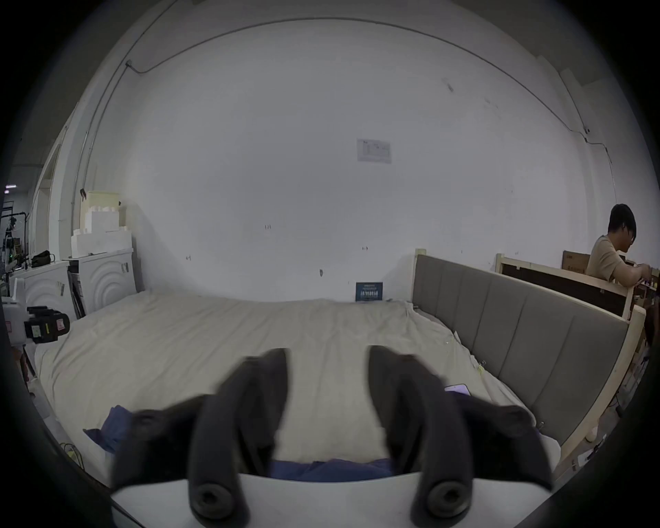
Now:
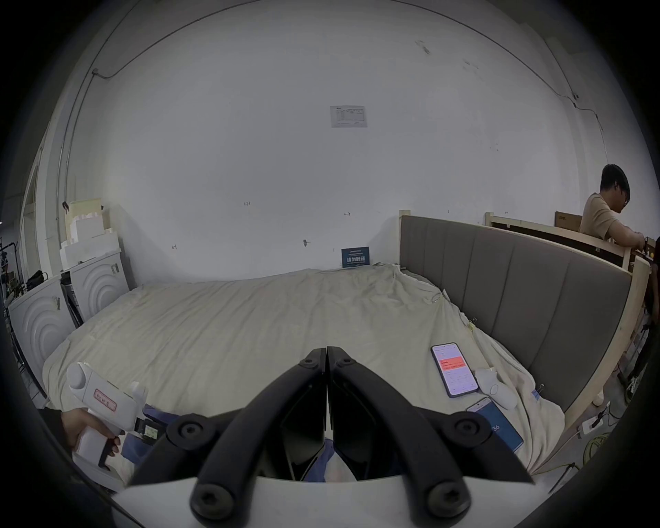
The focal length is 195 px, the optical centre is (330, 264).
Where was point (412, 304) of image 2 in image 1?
[424, 344]
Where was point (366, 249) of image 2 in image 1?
[380, 284]
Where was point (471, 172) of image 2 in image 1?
[486, 214]
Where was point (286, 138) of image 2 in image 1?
[313, 167]
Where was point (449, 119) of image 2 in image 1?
[469, 160]
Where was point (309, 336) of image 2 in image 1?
[325, 369]
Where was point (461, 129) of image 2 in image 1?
[479, 170]
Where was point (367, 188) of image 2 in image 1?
[386, 225]
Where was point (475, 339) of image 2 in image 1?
[483, 381]
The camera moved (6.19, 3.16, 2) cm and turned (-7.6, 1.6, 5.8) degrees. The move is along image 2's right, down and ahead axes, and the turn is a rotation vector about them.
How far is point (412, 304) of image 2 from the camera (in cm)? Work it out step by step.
Same point in image 1: (424, 344)
Lens distortion: too large to triangulate
Depth by eye ~ 66.6 cm
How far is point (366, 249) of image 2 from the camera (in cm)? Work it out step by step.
Same point in image 1: (380, 284)
Lens distortion: small
Corrected for the turn = (380, 284) rotated by (7.6, -1.6, -5.8) degrees = (375, 253)
Parallax in x = 375 - 366 = 9 px, too small to triangulate
Depth by eye ~ 123.0 cm
